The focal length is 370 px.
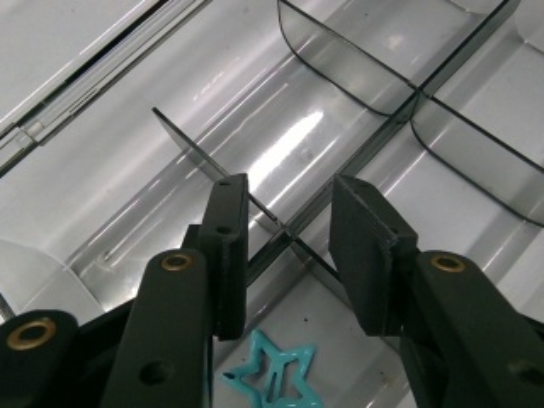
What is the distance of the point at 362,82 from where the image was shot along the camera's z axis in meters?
0.136

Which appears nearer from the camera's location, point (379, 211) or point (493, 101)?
point (379, 211)

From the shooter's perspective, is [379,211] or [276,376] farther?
[276,376]

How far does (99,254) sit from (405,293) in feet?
0.348

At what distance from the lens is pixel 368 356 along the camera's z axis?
113 mm

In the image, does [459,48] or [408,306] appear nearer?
[408,306]

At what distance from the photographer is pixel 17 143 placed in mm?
150

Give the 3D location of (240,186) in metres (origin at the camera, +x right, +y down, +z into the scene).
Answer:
(-0.008, -0.004, 0.090)

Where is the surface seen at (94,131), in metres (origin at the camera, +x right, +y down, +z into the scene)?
(-0.072, -0.029, 0.148)

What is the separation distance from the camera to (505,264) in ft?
0.389

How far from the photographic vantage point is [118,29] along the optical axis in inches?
6.51

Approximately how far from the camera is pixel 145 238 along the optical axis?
5.18 inches

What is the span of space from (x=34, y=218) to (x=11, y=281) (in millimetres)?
52

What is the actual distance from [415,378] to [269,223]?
2.70 inches

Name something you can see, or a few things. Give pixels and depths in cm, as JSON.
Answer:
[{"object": "small teal star-shaped hair clip", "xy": [274, 379], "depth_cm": 11.1}]

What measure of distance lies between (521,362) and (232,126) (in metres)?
0.118

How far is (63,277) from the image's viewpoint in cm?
12.8

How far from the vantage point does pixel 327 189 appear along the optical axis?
0.107 metres
